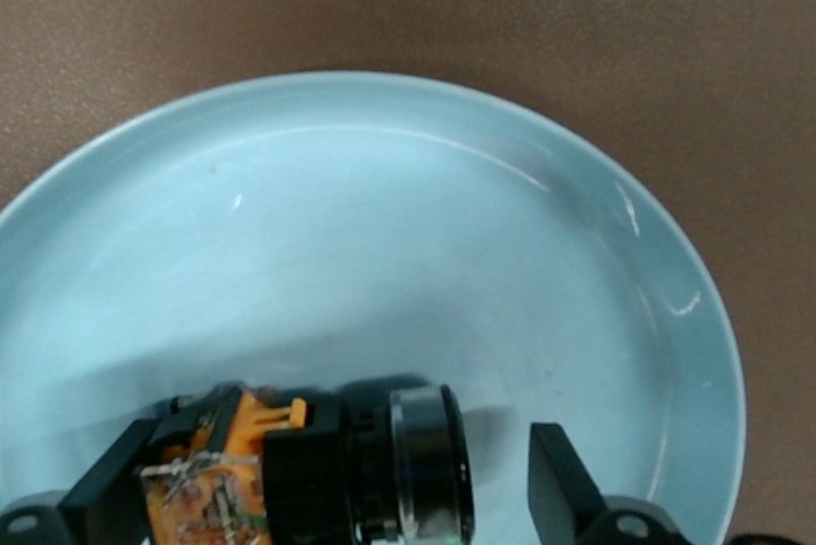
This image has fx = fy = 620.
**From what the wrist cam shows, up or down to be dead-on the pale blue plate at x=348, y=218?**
up

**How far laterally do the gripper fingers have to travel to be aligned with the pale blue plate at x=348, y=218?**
right: 2 mm

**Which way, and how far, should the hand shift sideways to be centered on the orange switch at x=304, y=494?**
left: 6 mm

